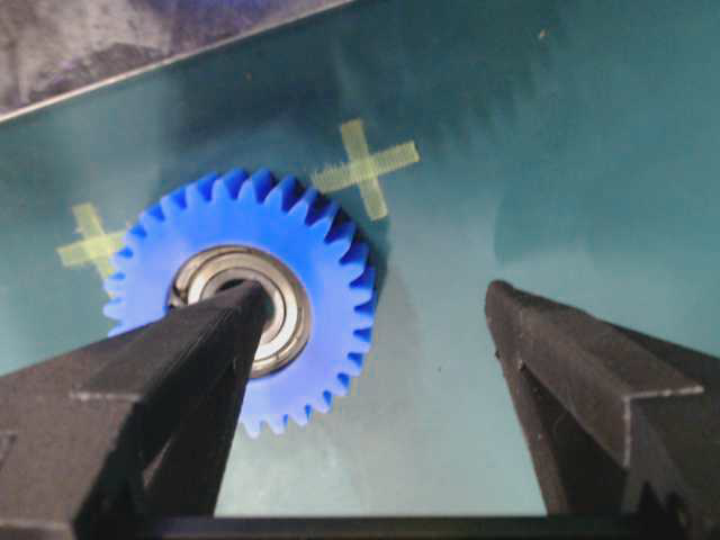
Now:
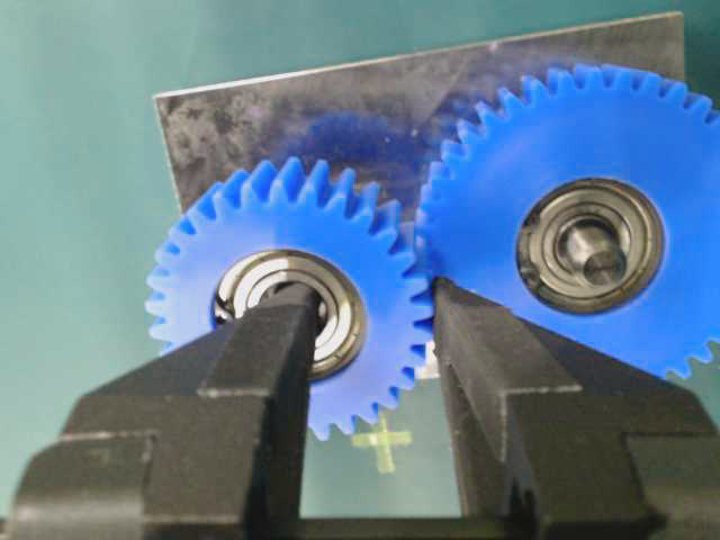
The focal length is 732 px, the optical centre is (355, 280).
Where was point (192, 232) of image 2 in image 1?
moved
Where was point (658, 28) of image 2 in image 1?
out of view
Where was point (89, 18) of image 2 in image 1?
out of view
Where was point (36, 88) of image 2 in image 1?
out of view
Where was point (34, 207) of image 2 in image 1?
out of view
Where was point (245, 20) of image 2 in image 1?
out of view
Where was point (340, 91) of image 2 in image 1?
out of view
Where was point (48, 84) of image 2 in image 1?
out of view
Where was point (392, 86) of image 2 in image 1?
out of view
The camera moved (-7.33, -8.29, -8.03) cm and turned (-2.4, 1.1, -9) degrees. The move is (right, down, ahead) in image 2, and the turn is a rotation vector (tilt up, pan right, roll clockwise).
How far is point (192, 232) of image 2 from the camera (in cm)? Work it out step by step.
In image 1: it moved, so can't triangulate
Estimated depth: about 18.0 cm
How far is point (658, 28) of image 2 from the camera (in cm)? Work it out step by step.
In image 1: out of view, so can't triangulate
Estimated depth: about 19.1 cm
